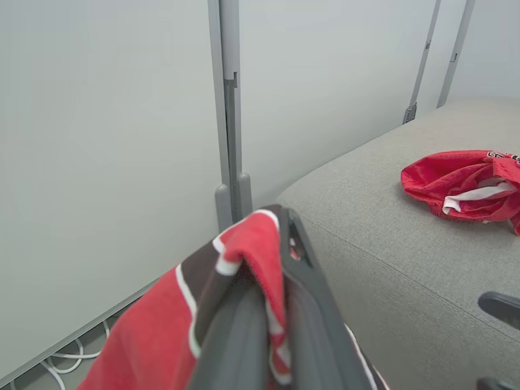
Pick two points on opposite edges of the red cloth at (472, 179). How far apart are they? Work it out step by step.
Real span: about 10.3 cm
Endpoints: (463, 220), (480, 149)
Span in the image = sqrt((480 - 463)^2 + (220 - 149)^2) = 73 px
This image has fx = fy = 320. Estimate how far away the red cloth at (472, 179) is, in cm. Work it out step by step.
Distance from the camera = focal length * real span / span in the image = 320 * 10.3 / 73 = 45.2 cm
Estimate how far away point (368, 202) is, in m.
0.536
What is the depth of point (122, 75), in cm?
52.0
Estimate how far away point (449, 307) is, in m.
0.397
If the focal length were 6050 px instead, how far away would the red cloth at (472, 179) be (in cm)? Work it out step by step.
Distance from the camera = focal length * real span / span in the image = 6050 * 10.3 / 73 = 853.6 cm
